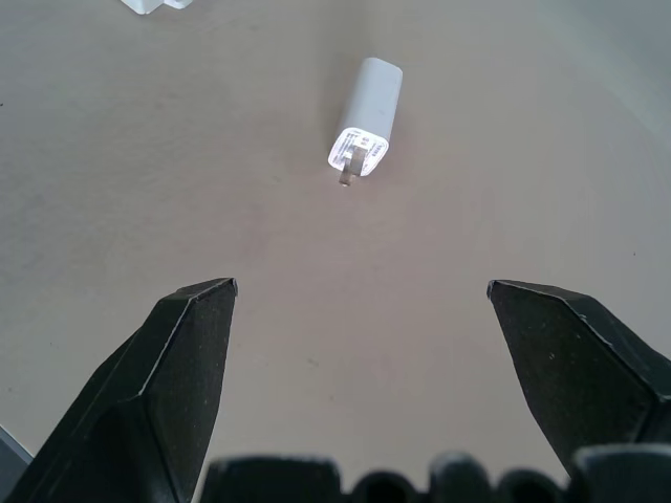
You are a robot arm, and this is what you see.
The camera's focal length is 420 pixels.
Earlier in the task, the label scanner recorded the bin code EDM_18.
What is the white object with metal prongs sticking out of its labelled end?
A plug-in charger.
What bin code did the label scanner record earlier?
The label scanner recorded the bin code EDM_18.
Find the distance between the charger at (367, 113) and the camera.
7.8 inches.
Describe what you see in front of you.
My two dark gripper fingers are open over a plain, light greyish surface. Beyond them lies a small white item with metal prongs and a printed label on one end. Part of another white object is cut off at the top left edge.
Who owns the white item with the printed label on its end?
I can't tell from the photo.
